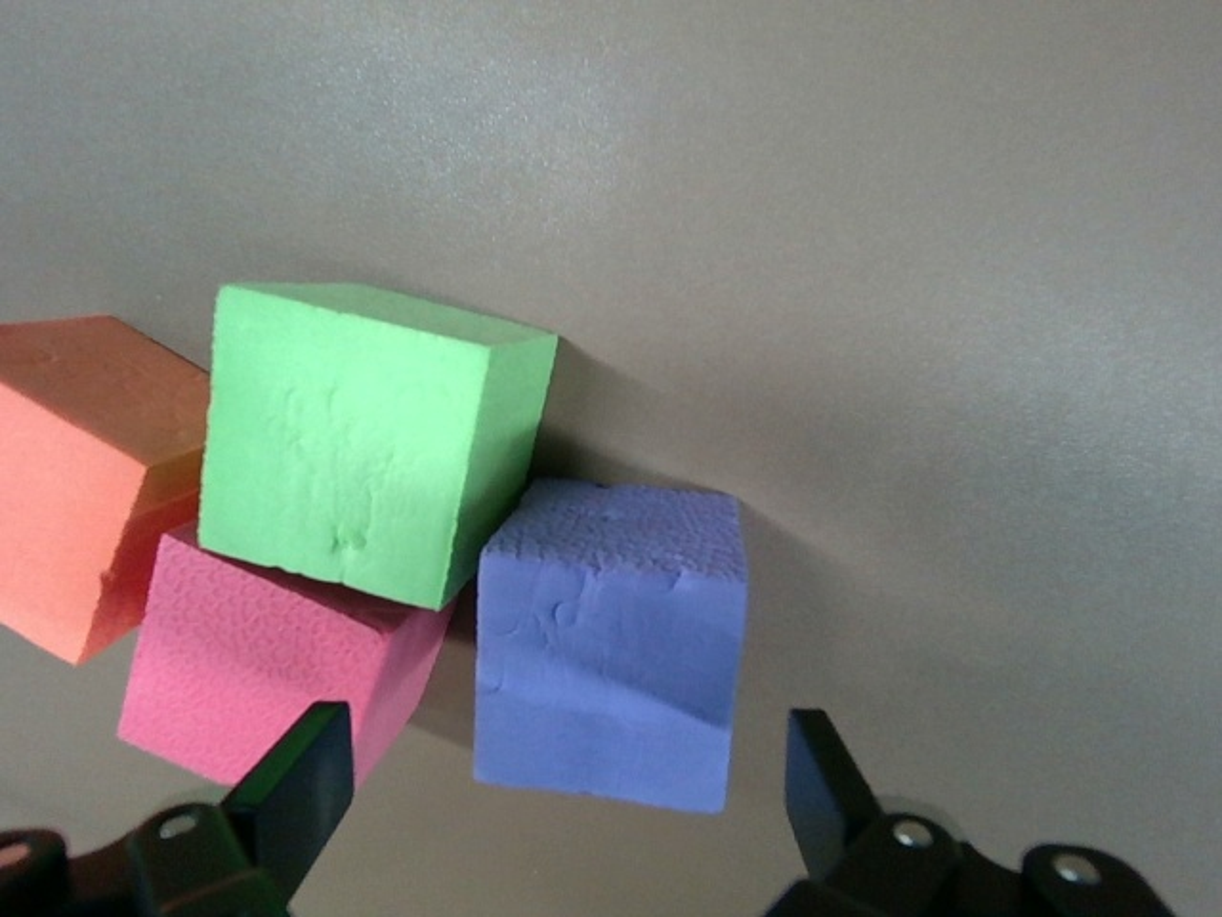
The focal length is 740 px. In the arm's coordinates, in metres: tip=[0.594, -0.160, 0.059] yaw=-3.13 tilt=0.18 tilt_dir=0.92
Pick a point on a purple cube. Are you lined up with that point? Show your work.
Purple cube: at (611, 648)
Where the gripper would land: (574, 732)
Gap right in the image ≈ 0.009 m
Gap up in the image ≈ 0.021 m
Image right, in the arm's axes = (cos(yaw), sin(yaw)) = (cos(-3.13), sin(-3.13)) = (-1.000, -0.012)
Image up, in the arm's axes = (-sin(yaw), cos(yaw)) = (0.012, -1.000)
Move = gap right * image right + gap up * image up = 0.009 * (-1.000, -0.012) + 0.021 * (0.012, -1.000) = (-0.009, -0.021) m
New position = tip + move = (0.594, -0.160) + (-0.009, -0.021) = (0.585, -0.181) m
Length of the move = sqrt((-0.009)^2 + (-0.021)^2) = 0.023 m
Lined up (within 0.02 m)? 0.023 >= 0.02, so no
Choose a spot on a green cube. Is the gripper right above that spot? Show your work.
Green cube: at (363, 440)
Where the gripper would land: (574, 732)
Gap right in the image ≈ -0.042 m
Gap up in the image ≈ 0.068 m
Image right, in the arm's axes = (cos(yaw), sin(yaw)) = (cos(-3.13), sin(-3.13)) = (-1.000, -0.012)
Image up, in the arm's axes = (-sin(yaw), cos(yaw)) = (0.012, -1.000)
Move = gap right * image right + gap up * image up = -0.042 * (-1.000, -0.012) + 0.068 * (0.012, -1.000) = (0.043, -0.067) m
New position = tip + move = (0.594, -0.160) + (0.043, -0.067) = (0.637, -0.227) m
Length of the move = sqrt(0.043^2 + (-0.067)^2) = 0.080 m
Lined up (within 0.02 m)? 0.080 >= 0.02, so no
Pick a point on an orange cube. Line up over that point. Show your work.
Orange cube: at (84, 480)
Where the gripper would land: (574, 732)
Gap right in the image ≈ -0.112 m
Gap up in the image ≈ 0.058 m
Image right, in the arm's axes = (cos(yaw), sin(yaw)) = (cos(-3.13), sin(-3.13)) = (-1.000, -0.012)
Image up, in the arm's axes = (-sin(yaw), cos(yaw)) = (0.012, -1.000)
Move = gap right * image right + gap up * image up = -0.112 * (-1.000, -0.012) + 0.058 * (0.012, -1.000) = (0.113, -0.057) m
New position = tip + move = (0.594, -0.160) + (0.113, -0.057) = (0.707, -0.217) m
Length of the move = sqrt(0.113^2 + (-0.057)^2) = 0.127 m
Lined up before moving (within 0.02 m)? 0.127 >= 0.02, so no
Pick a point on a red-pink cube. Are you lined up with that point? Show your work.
Red-pink cube: at (268, 660)
Where the gripper would land: (574, 732)
Gap right in the image ≈ -0.073 m
Gap up in the image ≈ 0.015 m
Image right, in the arm's axes = (cos(yaw), sin(yaw)) = (cos(-3.13), sin(-3.13)) = (-1.000, -0.012)
Image up, in the arm's axes = (-sin(yaw), cos(yaw)) = (0.012, -1.000)
Move = gap right * image right + gap up * image up = -0.073 * (-1.000, -0.012) + 0.015 * (0.012, -1.000) = (0.073, -0.014) m
New position = tip + move = (0.594, -0.160) + (0.073, -0.014) = (0.667, -0.174) m
Length of the move = sqrt(0.073^2 + (-0.014)^2) = 0.074 m
Lined up (within 0.02 m)? 0.074 >= 0.02, so no
